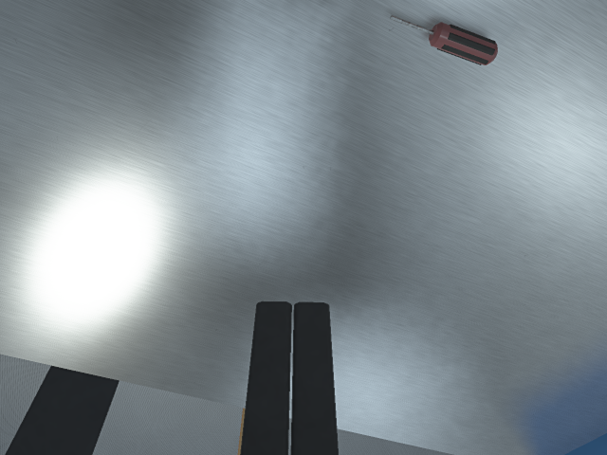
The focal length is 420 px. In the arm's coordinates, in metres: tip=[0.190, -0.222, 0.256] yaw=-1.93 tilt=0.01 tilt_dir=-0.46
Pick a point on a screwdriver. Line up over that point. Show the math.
Screwdriver: at (458, 42)
Spot straight below the gripper: (298, 47)
Gap right in the picture ~ 0.130 m
Gap up in the picture ~ 0.015 m
Picture right, in the arm's axes = (cos(yaw), sin(yaw)) = (cos(-1.93), sin(-1.93)) = (-0.352, -0.936)
Picture up, in the arm's axes = (-sin(yaw), cos(yaw)) = (0.936, -0.352)
Move = gap right * picture right + gap up * picture up = 0.130 * (-0.352, -0.936) + 0.015 * (0.936, -0.352) = (-0.032, -0.127) m
Target = tip + move = (0.190, -0.222) + (-0.032, -0.127) = (0.158, -0.349) m
Length of the move = sqrt((-0.032)**2 + (-0.127)**2) = 0.131 m
Lined up before the move (within 0.02 m)? 0.131 >= 0.02, so no
